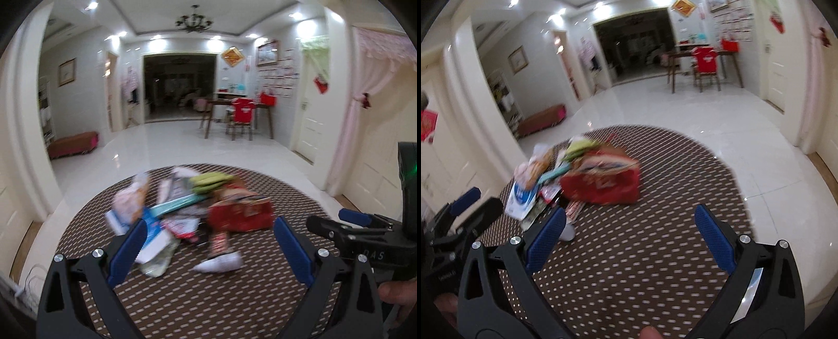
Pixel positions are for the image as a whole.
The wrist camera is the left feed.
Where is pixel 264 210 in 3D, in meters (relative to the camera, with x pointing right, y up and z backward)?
(0.095, -0.063, -0.264)

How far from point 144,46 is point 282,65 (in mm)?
3517

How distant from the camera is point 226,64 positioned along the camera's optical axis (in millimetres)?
3796

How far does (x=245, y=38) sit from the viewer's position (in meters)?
3.091

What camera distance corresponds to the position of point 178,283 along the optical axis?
0.567ft

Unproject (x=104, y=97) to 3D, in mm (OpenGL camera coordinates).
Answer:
(-2079, 1527, -2428)

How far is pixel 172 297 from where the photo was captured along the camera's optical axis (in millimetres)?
153

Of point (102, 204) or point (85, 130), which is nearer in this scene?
point (102, 204)

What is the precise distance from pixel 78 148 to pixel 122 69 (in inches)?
96.70

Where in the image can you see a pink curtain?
[347,125]

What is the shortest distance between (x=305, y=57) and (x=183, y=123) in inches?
130.26

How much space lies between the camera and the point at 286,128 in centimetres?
273.6

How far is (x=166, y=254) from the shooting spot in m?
0.208

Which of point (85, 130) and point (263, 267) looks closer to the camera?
point (263, 267)

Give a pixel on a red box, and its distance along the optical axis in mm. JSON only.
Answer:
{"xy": [240, 216], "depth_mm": 252}

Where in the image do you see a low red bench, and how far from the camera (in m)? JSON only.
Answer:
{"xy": [73, 144], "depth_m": 2.135}

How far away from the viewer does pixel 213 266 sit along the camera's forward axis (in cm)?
18.6

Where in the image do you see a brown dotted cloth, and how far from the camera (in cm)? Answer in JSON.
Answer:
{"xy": [209, 300], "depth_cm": 15.5}

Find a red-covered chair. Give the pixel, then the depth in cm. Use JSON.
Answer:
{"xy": [242, 112], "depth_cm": 271.4}

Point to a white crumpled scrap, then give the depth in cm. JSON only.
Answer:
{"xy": [219, 263], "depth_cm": 18.5}

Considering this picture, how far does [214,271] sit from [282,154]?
2.717m

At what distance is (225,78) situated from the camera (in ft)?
13.141

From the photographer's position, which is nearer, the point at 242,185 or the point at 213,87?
the point at 242,185
